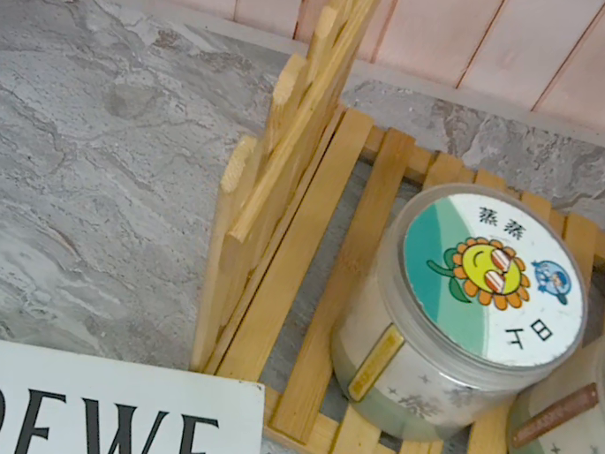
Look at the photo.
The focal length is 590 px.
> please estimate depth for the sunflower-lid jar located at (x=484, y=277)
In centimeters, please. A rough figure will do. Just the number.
23
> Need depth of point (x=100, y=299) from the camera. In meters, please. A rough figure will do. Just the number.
0.31
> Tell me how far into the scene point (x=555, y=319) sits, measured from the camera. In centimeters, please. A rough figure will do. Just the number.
22
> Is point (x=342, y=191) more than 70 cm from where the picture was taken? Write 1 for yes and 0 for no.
0
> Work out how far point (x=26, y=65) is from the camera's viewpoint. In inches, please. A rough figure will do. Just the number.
15
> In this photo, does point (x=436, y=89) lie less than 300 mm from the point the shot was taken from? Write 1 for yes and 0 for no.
0
